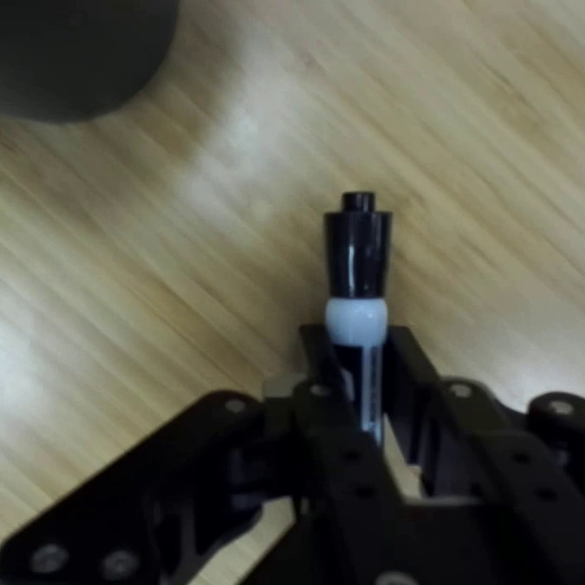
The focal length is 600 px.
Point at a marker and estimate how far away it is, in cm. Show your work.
Location: (357, 226)
Edges: (325, 318), (387, 318)
Size in the image = 387 - 325 = 62 px
Physical size ≈ 1.6 cm
Distance from the camera = focal length · physical size / size in the image = 600 · 1.6 / 62 = 15.5 cm
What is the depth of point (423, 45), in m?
0.166
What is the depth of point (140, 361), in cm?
18.4
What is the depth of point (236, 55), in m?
0.169
